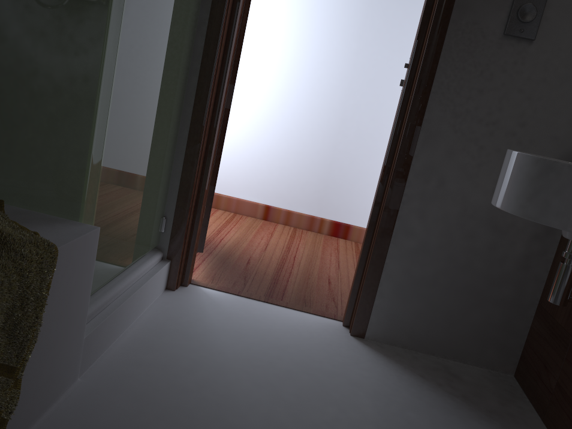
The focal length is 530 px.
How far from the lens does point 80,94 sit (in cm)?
134

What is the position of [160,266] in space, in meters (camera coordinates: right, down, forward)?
(-0.50, 0.21, 2.11)

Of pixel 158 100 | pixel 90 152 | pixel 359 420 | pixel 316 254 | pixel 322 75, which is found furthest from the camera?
pixel 322 75

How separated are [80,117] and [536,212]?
1.21 metres

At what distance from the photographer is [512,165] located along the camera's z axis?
1.49 m

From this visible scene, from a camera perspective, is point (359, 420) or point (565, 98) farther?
point (565, 98)

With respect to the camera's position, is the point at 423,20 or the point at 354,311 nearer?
the point at 423,20

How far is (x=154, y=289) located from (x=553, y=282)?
1386mm

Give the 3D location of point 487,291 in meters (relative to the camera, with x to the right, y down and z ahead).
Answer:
(0.78, 0.30, 2.08)

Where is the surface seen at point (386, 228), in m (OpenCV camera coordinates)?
(0.39, 0.05, 2.07)

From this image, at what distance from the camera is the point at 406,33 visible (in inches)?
134

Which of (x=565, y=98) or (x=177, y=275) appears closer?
(x=565, y=98)

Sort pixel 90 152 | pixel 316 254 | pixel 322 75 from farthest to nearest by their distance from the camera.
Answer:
pixel 322 75, pixel 316 254, pixel 90 152

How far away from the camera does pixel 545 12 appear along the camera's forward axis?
1865mm

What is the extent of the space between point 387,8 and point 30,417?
307cm

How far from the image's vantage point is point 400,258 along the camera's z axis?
2.09 m

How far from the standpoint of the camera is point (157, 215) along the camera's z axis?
81.3 inches

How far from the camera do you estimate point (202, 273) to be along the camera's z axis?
8.14 feet

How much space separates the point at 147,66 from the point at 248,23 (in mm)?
2074

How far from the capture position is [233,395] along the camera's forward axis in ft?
5.18

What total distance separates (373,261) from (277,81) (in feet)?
6.07

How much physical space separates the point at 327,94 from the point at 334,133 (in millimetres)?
262

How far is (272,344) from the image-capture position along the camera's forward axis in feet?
6.40
